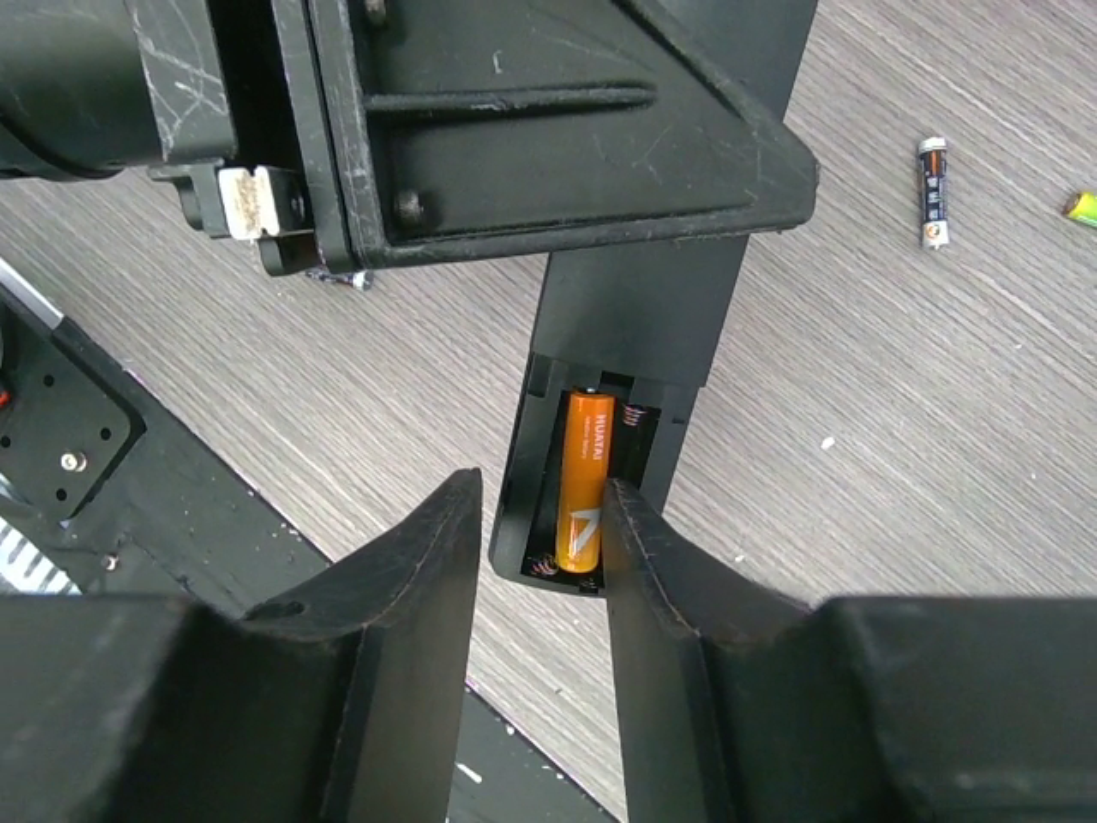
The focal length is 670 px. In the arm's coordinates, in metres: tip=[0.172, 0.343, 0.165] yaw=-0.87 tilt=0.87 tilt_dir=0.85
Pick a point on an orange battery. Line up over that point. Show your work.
Orange battery: pixel (588, 429)
Spot straight below the gripper: (538, 492)
Offset right in the image ≈ 0.012 m
Offset up in the image ≈ 0.015 m
Image right, in the arm's axes = (cos(yaw), sin(yaw)) = (cos(-0.87), sin(-0.87)) = (0.645, -0.764)
Image up, in the arm's axes = (-sin(yaw), cos(yaw)) = (0.764, 0.645)
Move = offset right × image right + offset up × image up = 0.012 × (0.645, -0.764) + 0.015 × (0.764, 0.645) = (0.019, 0.001) m
Target = tip + move = (0.172, 0.343) + (0.019, 0.001) = (0.191, 0.344) m
Distance to move = √(0.019² + 0.001²) = 0.019 m
Already lined up (within 0.02 m)? 0.019 < 0.02, so yes
